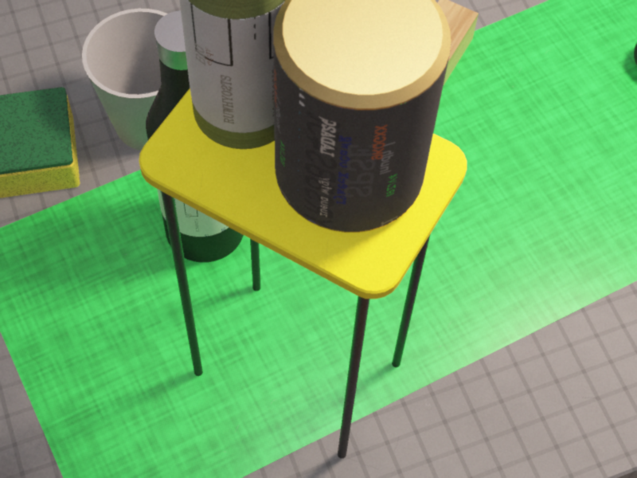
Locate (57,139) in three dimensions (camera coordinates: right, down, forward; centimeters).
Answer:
(-19.4, -7.5, 84.8)

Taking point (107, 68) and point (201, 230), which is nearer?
point (201, 230)

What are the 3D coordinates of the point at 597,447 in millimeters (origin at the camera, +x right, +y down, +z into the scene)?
(192, 144, 784)

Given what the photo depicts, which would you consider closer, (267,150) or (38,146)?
(267,150)

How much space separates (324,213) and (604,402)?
0.356 m

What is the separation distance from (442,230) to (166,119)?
13.27 inches

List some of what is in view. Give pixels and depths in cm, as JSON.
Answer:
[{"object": "can", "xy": [356, 107], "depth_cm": 45.4}]

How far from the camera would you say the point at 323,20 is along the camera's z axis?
1.544 ft

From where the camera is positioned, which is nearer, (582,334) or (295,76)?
(295,76)

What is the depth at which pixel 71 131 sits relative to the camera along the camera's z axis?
2.835ft

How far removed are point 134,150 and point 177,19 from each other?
0.245 m

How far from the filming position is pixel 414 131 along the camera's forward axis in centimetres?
48.4

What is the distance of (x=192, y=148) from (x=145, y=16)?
0.312 m

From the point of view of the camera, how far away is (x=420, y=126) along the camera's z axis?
19.04 inches

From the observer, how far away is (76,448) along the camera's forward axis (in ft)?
2.537

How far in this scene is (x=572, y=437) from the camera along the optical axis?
2.580ft

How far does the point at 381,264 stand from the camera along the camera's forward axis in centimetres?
54.1

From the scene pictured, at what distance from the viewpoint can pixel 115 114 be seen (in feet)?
2.766
